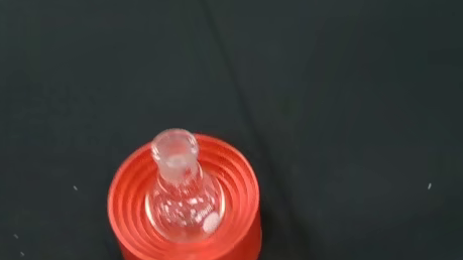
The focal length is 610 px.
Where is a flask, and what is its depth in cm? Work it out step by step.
Pixel: (179, 192)
Edge pixels: (153, 185), (219, 185)
Span in pixels = 219 - 153 = 66 px
Physical span ≈ 4.2 cm
Depth = focal length · physical span / span in pixels = 610 · 4.2 / 66 = 38.8 cm
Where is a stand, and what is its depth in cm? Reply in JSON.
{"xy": [187, 255], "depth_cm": 35.9}
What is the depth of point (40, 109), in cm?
51.6
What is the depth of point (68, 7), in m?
0.608
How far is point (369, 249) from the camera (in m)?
0.394
